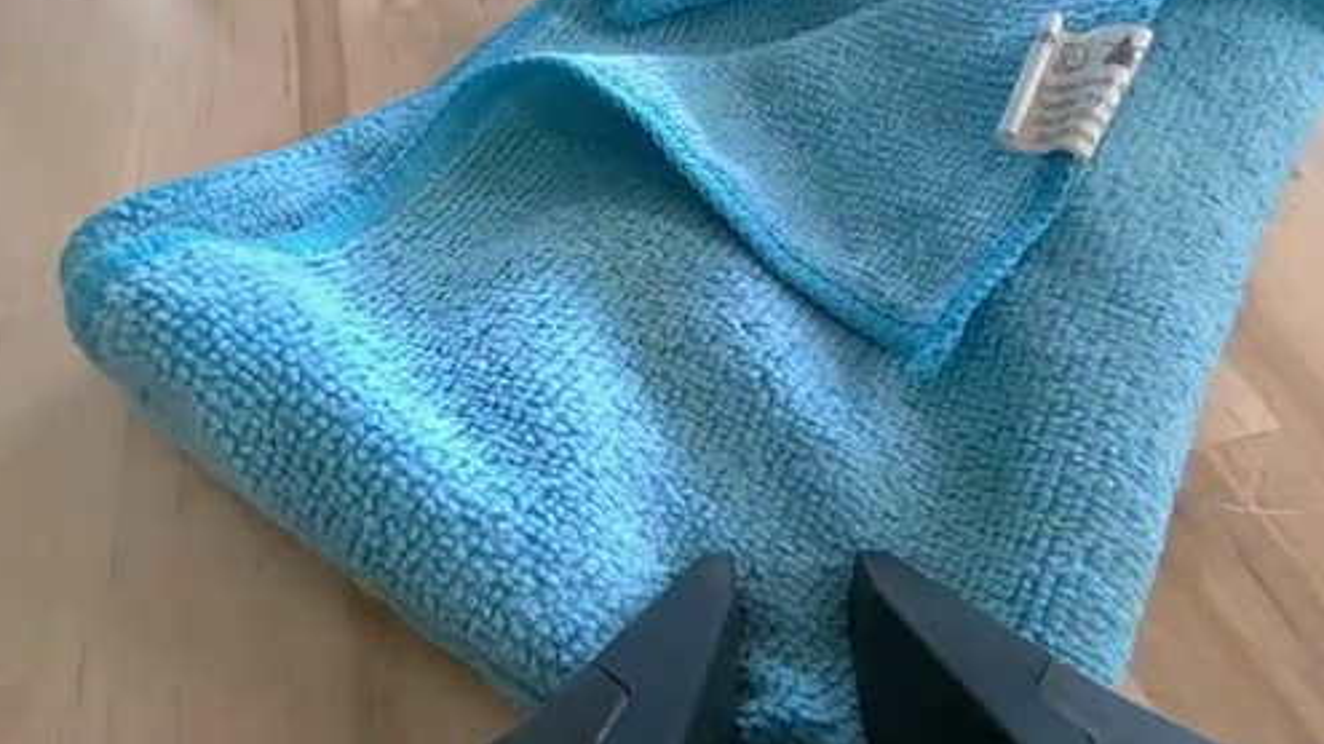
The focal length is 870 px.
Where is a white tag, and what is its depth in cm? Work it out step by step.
Pixel: (1068, 78)
Edge pixels: (1024, 60), (1117, 106)
Apparent size = sqrt((1117 - 1024)**2 + (106 - 60)**2) = 104 px
True size ~ 1.7 cm
Distance from the camera = focal length * true size / apparent size = 870 * 1.7 / 104 = 14.2 cm
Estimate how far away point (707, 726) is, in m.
0.074
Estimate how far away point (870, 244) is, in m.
0.135
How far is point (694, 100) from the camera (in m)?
0.156
